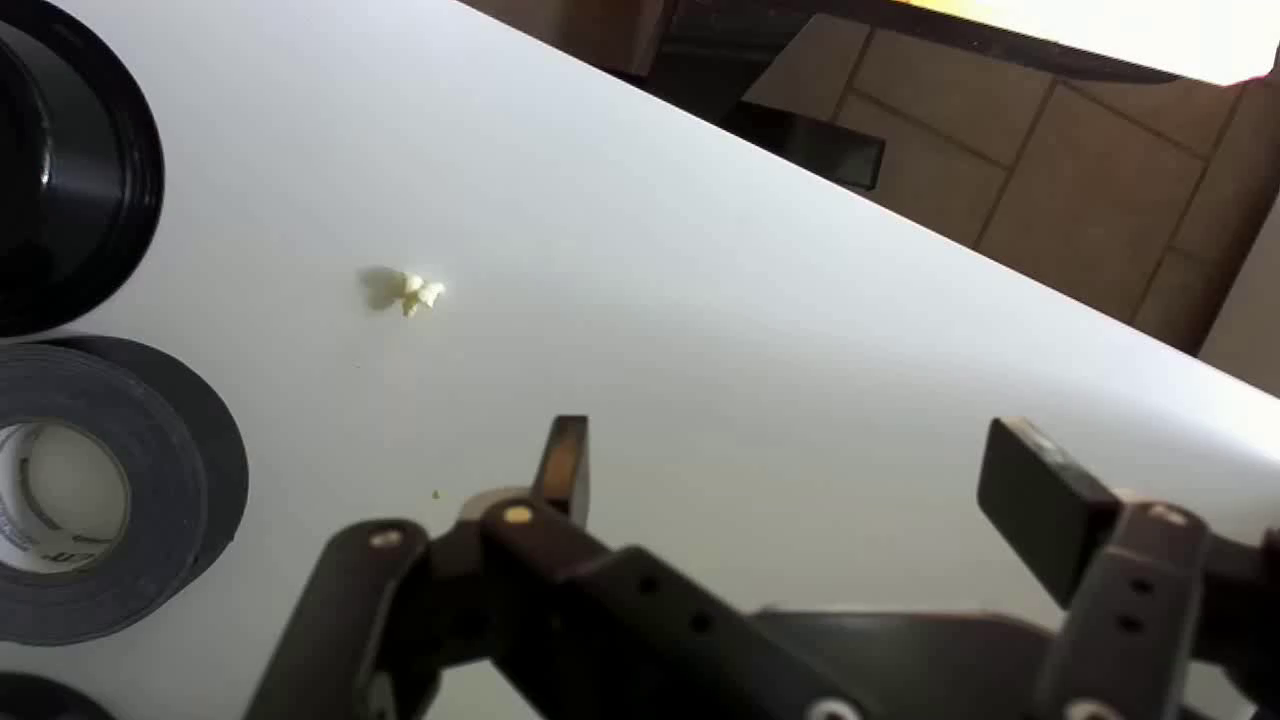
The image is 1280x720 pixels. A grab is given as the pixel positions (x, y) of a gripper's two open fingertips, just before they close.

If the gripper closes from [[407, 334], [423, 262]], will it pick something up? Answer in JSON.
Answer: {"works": true}

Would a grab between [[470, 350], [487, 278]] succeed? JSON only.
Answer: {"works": false, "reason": "misses"}

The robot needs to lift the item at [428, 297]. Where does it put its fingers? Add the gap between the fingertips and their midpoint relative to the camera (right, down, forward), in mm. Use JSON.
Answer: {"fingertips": [[386, 293], [457, 307]], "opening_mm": 40, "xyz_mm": [-125, -36, 417]}

